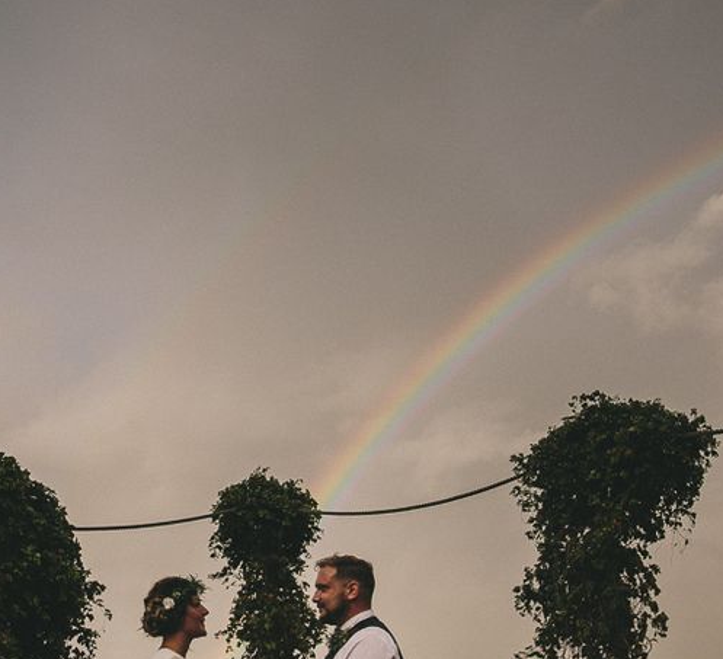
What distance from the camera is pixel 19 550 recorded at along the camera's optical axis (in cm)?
1449

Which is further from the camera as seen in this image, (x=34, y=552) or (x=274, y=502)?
(x=274, y=502)

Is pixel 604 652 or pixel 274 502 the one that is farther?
pixel 274 502

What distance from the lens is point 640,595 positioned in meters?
11.0

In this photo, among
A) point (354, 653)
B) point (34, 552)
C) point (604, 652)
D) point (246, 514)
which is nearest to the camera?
point (354, 653)

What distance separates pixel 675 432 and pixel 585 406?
1.10 meters

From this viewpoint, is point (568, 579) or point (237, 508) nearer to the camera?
point (568, 579)

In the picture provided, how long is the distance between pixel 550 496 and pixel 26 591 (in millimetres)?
8052

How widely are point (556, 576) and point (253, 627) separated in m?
7.11

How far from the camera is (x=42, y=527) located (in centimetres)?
1517

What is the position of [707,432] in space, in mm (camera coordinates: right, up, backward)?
(4017, -1211, -11505)

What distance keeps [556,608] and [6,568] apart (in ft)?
25.8

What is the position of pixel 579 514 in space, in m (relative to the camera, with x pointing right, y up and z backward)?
(2.60, -2.21, -11.74)

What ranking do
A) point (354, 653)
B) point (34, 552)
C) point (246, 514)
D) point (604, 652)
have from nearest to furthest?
1. point (354, 653)
2. point (604, 652)
3. point (34, 552)
4. point (246, 514)

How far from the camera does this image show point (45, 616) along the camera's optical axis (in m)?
15.6

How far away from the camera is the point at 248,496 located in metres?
17.9

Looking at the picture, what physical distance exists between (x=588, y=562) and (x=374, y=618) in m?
6.60

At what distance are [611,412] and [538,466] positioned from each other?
1142mm

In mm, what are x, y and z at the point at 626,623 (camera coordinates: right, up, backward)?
(2937, -3268, -10880)

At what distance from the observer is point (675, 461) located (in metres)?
11.5

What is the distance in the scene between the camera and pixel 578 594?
1115 centimetres

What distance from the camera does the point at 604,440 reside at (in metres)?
11.6

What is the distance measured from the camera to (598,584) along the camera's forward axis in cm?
1111
